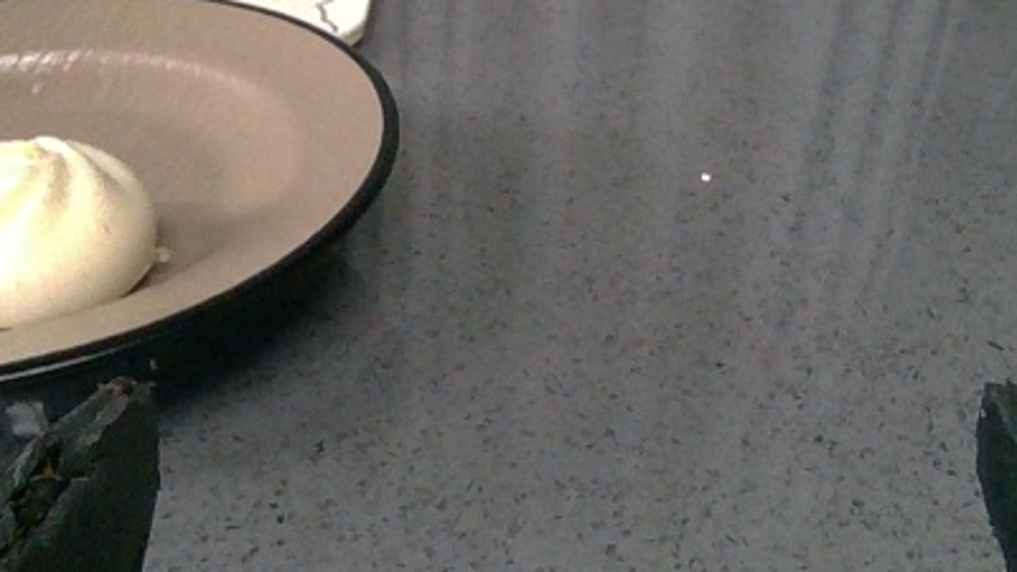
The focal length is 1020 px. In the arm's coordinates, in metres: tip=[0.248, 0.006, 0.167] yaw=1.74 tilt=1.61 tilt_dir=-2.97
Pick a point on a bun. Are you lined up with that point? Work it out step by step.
Bun: at (31, 230)
Where the gripper would land if it went straight down: below the picture
Offset right in the picture ≈ -0.109 m
Offset up in the picture ≈ 0.123 m
Picture right, in the arm's axes = (cos(yaw), sin(yaw)) = (cos(1.74), sin(1.74)) = (-0.168, 0.986)
Picture up, in the arm's axes = (-sin(yaw), cos(yaw)) = (-0.986, -0.168)
Move = offset right × picture right + offset up × picture up = -0.109 × (-0.168, 0.986) + 0.123 × (-0.986, -0.168) = (-0.103, -0.128) m
New position = tip + move = (0.248, 0.006) + (-0.103, -0.128) = (0.145, -0.122) m
Length of the move = √((-0.103)² + (-0.128)²) = 0.164 m
Lined up (within 0.02 m)? 0.164 ≥ 0.02, so no
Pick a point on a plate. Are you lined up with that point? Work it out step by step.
Plate: at (247, 110)
Where the gripper would land if it went straight down: below the picture
Offset right in the picture ≈ -0.081 m
Offset up in the picture ≈ 0.228 m
Picture right, in the arm's axes = (cos(yaw), sin(yaw)) = (cos(1.74), sin(1.74)) = (-0.168, 0.986)
Picture up, in the arm's axes = (-sin(yaw), cos(yaw)) = (-0.986, -0.168)
Move = offset right × picture right + offset up × picture up = -0.081 × (-0.168, 0.986) + 0.228 × (-0.986, -0.168) = (-0.211, -0.118) m
New position = tip + move = (0.248, 0.006) + (-0.211, -0.118) = (0.037, -0.112) m
Length of the move = √((-0.211)² + (-0.118)²) = 0.242 m
Lined up (within 0.02 m)? 0.242 ≥ 0.02, so no
